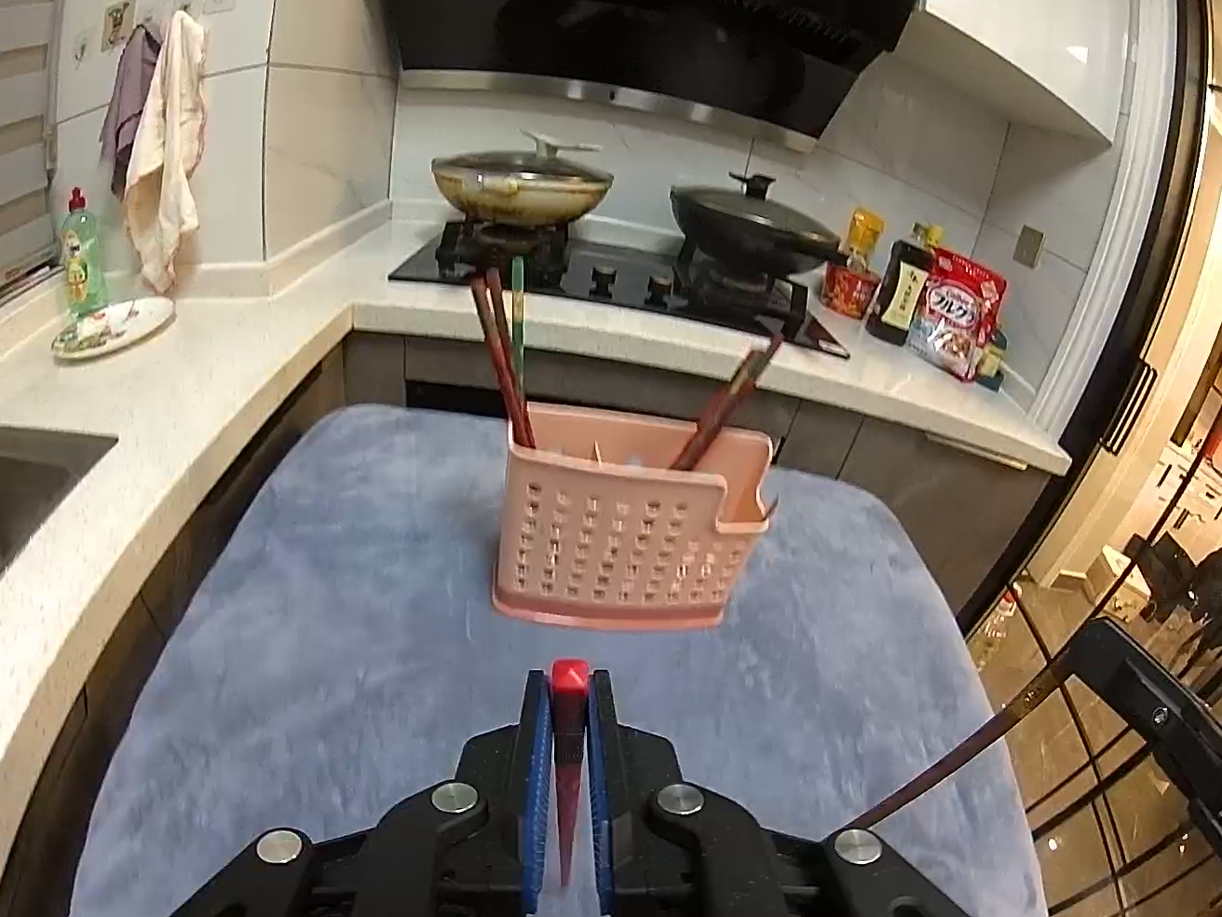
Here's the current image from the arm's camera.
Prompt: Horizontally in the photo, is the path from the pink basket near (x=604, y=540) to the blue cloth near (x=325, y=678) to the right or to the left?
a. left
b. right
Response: a

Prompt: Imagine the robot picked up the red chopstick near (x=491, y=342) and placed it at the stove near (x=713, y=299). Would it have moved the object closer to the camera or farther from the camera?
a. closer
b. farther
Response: b

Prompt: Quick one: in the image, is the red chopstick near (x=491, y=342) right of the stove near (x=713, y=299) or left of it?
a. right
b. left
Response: b

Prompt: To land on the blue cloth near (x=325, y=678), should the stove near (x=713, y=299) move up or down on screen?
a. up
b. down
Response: b

